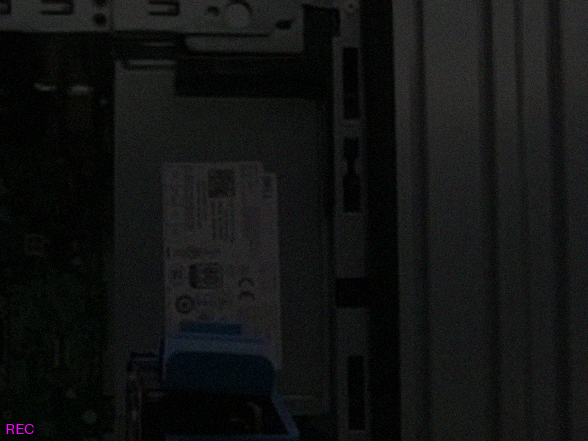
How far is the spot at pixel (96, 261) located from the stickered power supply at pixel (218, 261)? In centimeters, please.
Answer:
14.9
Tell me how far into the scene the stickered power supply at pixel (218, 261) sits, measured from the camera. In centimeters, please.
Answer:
31.6
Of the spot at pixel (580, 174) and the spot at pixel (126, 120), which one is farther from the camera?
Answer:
spot at pixel (580, 174)
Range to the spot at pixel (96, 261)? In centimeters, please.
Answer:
44.4
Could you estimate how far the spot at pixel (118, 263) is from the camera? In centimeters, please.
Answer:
30.9
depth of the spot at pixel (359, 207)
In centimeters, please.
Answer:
31.9
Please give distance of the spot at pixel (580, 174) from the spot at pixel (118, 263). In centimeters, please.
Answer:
31.0
